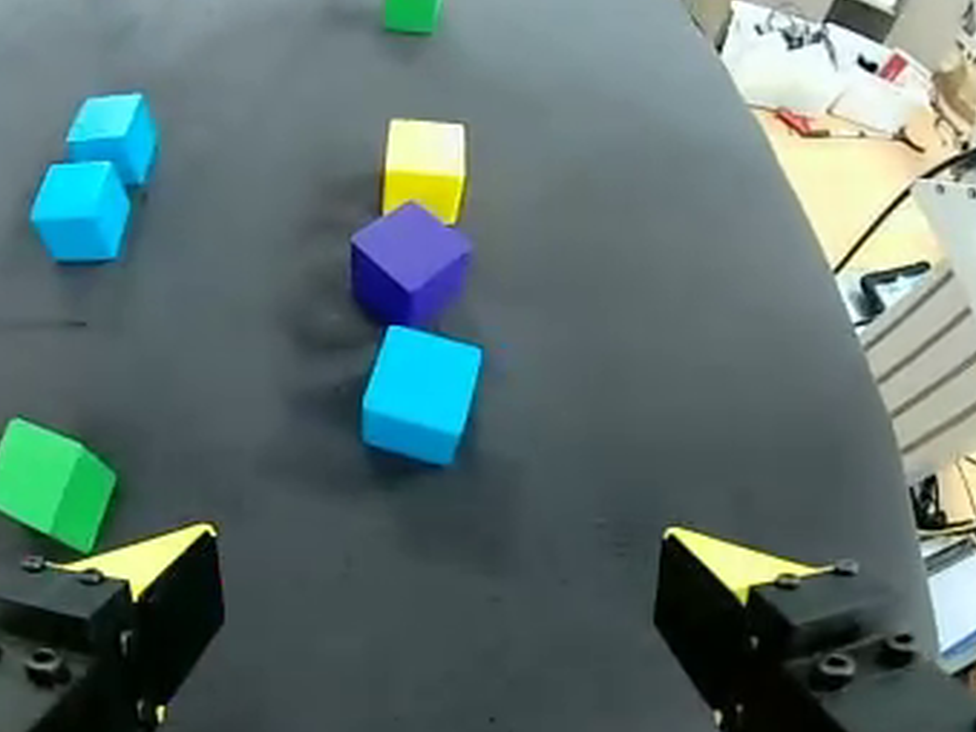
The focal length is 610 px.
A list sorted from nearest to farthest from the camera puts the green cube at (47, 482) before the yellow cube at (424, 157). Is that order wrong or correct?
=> correct
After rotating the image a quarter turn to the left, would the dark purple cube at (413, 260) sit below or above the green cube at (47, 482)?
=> above
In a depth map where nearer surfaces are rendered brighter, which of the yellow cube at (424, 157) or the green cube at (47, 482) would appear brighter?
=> the green cube
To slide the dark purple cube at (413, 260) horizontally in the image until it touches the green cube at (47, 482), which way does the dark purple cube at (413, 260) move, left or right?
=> left
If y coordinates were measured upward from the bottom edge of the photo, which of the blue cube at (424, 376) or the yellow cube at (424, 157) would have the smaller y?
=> the blue cube
